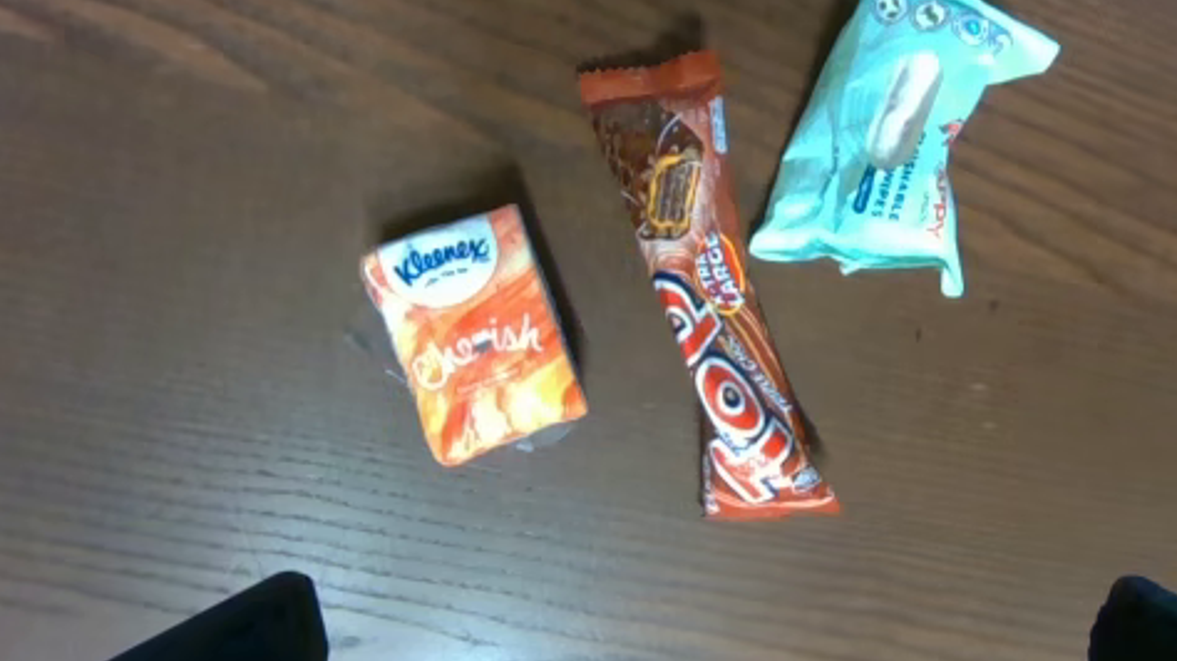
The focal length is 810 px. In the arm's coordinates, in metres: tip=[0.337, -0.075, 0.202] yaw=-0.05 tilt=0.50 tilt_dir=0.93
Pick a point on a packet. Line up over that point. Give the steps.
Packet: at (929, 45)
Spot straight below the gripper: (544, 414)
Offset right in the image: about 0.131 m
Offset up in the image: about 0.128 m
Image right, in the arm's axes = (cos(yaw), sin(yaw)) = (cos(-0.05), sin(-0.05)) = (0.999, -0.050)
Image up, in the arm's axes = (-sin(yaw), cos(yaw)) = (0.050, 0.999)
Move = offset right * image right + offset up * image up = 0.131 * (0.999, -0.050) + 0.128 * (0.050, 0.999) = (0.137, 0.121) m
Goal = tip + move = (0.337, -0.075) + (0.137, 0.121) = (0.474, 0.046) m
Length of the move = sqrt(0.137^2 + 0.121^2) = 0.183 m
Lined up to begin with (within 0.02 m)? 0.183 >= 0.02, so no
